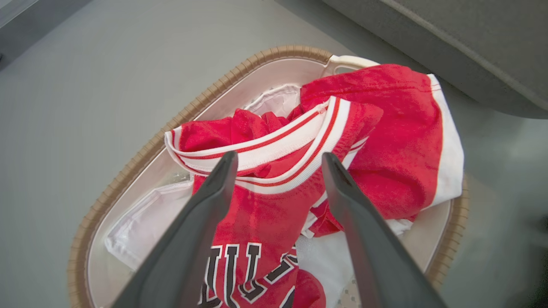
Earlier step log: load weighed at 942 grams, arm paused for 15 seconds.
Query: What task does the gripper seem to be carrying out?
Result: Handling clothes in a basket
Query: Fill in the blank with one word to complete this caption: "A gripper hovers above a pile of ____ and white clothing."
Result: Red
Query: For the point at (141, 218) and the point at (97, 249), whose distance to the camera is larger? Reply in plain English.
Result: From the camera's viewpoint, the farther of the point at (141, 218) and the point at (97, 249) is the point at (141, 218).
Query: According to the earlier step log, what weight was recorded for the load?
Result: 942 grams
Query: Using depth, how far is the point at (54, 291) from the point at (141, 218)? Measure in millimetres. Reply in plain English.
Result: Measured in 3D, the distance from the point at (54, 291) to the point at (141, 218) is 217 mm.
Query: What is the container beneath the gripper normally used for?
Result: It is normally used for holding or carrying items such as laundry.
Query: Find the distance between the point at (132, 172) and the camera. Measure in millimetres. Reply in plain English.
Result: In camera coordinates, the point at (132, 172) has a depth of 190 mm.
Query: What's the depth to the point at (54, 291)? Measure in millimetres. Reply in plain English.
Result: The point at (54, 291) is at a depth of 266 mm.
